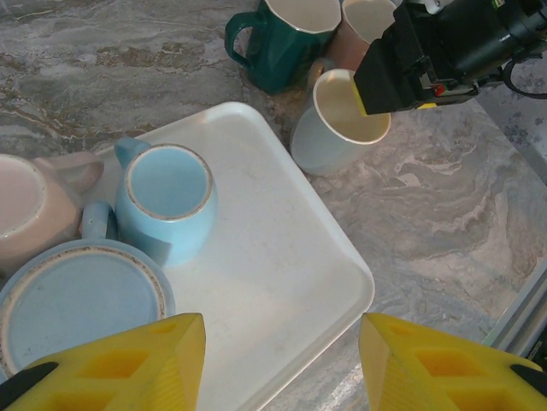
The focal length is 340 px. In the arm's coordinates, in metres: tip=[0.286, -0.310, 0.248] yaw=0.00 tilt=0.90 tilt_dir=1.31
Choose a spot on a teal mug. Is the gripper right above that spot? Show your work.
Teal mug: pixel (286, 38)
Where the gripper would land: (200, 345)
Offset right in the picture: about 0.044 m
Offset up in the picture: about 0.270 m
Picture right, in the arm's axes = (cos(yaw), sin(yaw)) = (cos(0.00), sin(0.00)) = (1.000, 0.000)
Picture up, in the arm's axes = (-sin(yaw), cos(yaw)) = (0.000, 1.000)
Move = offset right * picture right + offset up * picture up = 0.044 * (1.000, 0.000) + 0.270 * (0.000, 1.000) = (0.044, 0.270) m
Goal = tip + move = (0.286, -0.310) + (0.044, 0.270) = (0.330, -0.040) m
Length of the move = sqrt(0.044^2 + 0.270^2) = 0.274 m
Lined up (within 0.02 m)? 0.274 >= 0.02, so no
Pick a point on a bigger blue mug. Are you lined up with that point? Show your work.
Bigger blue mug: pixel (78, 303)
Where the gripper would land: (200, 345)
Offset right in the picture: about -0.085 m
Offset up in the picture: about 0.021 m
Picture right, in the arm's axes = (cos(yaw), sin(yaw)) = (cos(0.00), sin(0.00)) = (1.000, 0.000)
Picture up, in the arm's axes = (-sin(yaw), cos(yaw)) = (0.000, 1.000)
Move = offset right * picture right + offset up * picture up = -0.085 * (1.000, 0.000) + 0.021 * (0.000, 1.000) = (-0.085, 0.021) m
Goal = tip + move = (0.286, -0.310) + (-0.085, 0.021) = (0.201, -0.289) m
Length of the move = sqrt((-0.085)^2 + 0.021^2) = 0.088 m
Lined up (within 0.02 m)? 0.088 >= 0.02, so no
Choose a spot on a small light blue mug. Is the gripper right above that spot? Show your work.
Small light blue mug: pixel (167, 197)
Where the gripper would land: (200, 345)
Offset right in the picture: about -0.041 m
Offset up in the picture: about 0.089 m
Picture right, in the arm's axes = (cos(yaw), sin(yaw)) = (cos(0.00), sin(0.00)) = (1.000, 0.000)
Picture up, in the arm's axes = (-sin(yaw), cos(yaw)) = (0.000, 1.000)
Move = offset right * picture right + offset up * picture up = -0.041 * (1.000, 0.000) + 0.089 * (0.000, 1.000) = (-0.041, 0.089) m
Goal = tip + move = (0.286, -0.310) + (-0.041, 0.089) = (0.245, -0.221) m
Length of the move = sqrt((-0.041)^2 + 0.089^2) = 0.098 m
Lined up (within 0.02 m)? 0.098 >= 0.02, so no
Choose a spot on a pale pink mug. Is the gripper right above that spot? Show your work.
Pale pink mug: pixel (26, 210)
Where the gripper would land: (200, 345)
Offset right in the picture: about -0.119 m
Offset up in the picture: about 0.069 m
Picture right, in the arm's axes = (cos(yaw), sin(yaw)) = (cos(0.00), sin(0.00)) = (1.000, 0.000)
Picture up, in the arm's axes = (-sin(yaw), cos(yaw)) = (0.000, 1.000)
Move = offset right * picture right + offset up * picture up = -0.119 * (1.000, 0.000) + 0.069 * (0.000, 1.000) = (-0.119, 0.069) m
Goal = tip + move = (0.286, -0.310) + (-0.119, 0.069) = (0.167, -0.241) m
Length of the move = sqrt((-0.119)^2 + 0.069^2) = 0.138 m
Lined up (within 0.02 m)? 0.138 >= 0.02, so no
